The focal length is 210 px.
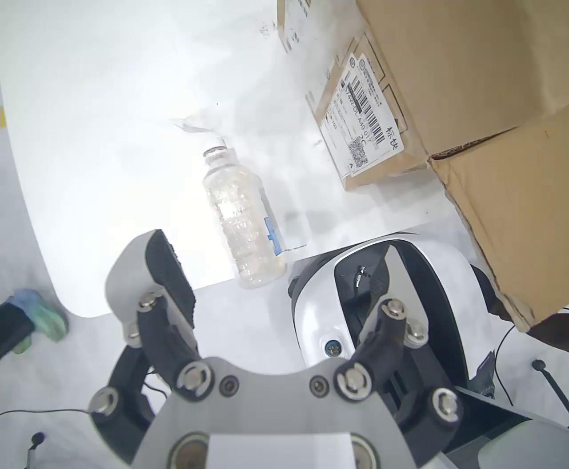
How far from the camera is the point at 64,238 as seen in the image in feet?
0.93

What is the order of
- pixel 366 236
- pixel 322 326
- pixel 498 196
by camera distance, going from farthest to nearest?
pixel 322 326 > pixel 366 236 > pixel 498 196

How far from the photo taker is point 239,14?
264mm

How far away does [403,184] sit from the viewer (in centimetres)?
29.7

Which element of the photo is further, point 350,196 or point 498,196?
point 350,196

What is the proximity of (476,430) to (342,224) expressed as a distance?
0.74m

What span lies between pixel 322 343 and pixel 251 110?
0.59m

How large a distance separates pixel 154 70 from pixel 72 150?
15.5 centimetres

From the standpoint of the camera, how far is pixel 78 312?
29.7cm

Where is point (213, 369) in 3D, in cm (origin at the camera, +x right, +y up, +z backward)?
(-2.1, -4.4, -6.9)

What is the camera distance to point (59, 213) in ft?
0.92

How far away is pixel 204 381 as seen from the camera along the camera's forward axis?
0.07m

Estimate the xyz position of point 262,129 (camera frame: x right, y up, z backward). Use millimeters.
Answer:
(-19, 143, -281)

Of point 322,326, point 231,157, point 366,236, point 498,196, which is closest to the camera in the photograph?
point 498,196

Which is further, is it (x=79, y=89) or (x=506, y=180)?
(x=79, y=89)

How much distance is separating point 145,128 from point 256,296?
31.77 inches

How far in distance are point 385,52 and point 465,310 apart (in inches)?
30.55

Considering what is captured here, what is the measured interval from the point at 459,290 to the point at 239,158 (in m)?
0.73

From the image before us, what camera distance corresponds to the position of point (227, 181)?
0.812 feet

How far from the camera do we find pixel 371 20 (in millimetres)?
122

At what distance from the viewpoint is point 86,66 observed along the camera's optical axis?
0.26 m

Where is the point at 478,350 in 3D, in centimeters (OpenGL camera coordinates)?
(64.2, -36.3, -62.2)
